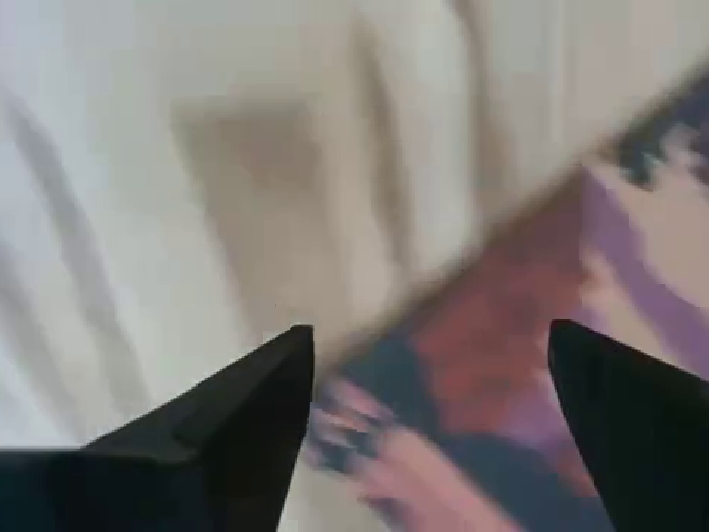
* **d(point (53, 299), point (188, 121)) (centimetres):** 9
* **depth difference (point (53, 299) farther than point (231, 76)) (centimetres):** 3
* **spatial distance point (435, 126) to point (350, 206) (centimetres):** 4
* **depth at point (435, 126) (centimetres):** 16
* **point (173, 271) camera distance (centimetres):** 18
